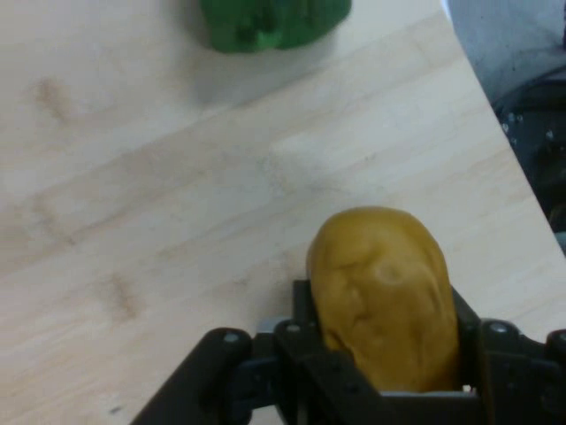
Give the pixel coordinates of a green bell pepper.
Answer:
(270, 22)

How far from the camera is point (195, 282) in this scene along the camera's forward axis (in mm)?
257

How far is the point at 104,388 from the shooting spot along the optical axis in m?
0.253

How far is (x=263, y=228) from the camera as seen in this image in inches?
10.20

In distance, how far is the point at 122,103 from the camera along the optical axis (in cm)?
26.1

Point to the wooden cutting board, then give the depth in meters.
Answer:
(133,221), 0.257 meters

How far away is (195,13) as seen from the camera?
0.862ft

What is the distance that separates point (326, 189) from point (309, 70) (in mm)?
60

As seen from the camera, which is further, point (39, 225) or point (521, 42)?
point (521, 42)

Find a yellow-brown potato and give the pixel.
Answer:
[386,297]

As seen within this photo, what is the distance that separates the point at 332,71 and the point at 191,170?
0.279 ft

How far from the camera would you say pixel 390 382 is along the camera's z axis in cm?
14.0

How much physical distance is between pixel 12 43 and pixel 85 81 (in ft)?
0.133

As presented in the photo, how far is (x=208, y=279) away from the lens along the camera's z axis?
0.257m

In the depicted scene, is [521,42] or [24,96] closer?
[24,96]

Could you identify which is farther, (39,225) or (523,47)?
(523,47)

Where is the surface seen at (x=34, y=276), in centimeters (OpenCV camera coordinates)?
(-11.7, 3.1, 25.4)

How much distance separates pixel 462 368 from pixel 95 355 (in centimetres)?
17.5

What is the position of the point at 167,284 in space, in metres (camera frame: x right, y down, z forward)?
(-0.055, 0.035, 0.256)

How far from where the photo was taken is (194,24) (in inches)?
10.38
